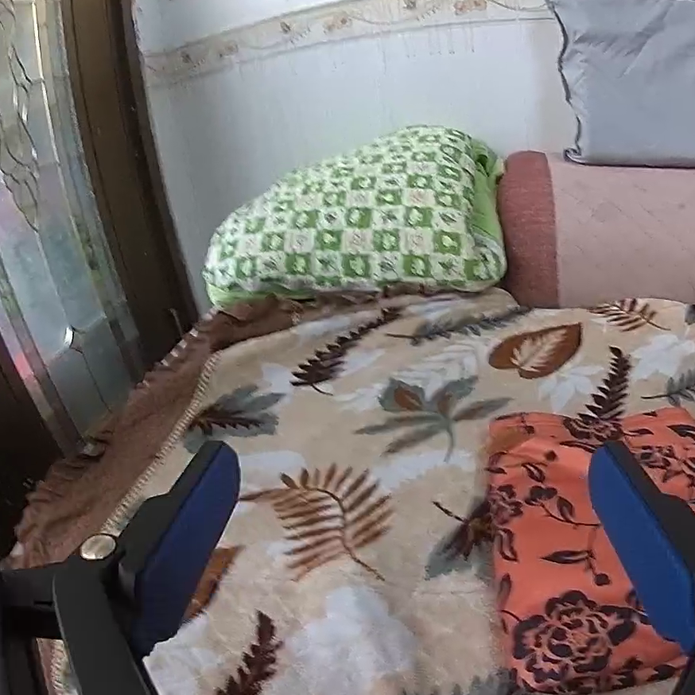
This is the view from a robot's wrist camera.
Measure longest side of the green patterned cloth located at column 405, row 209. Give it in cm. approximately 50.4 cm
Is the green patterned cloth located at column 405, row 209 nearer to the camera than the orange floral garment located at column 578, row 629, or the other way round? the orange floral garment
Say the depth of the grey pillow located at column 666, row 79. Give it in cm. approximately 75.8 cm
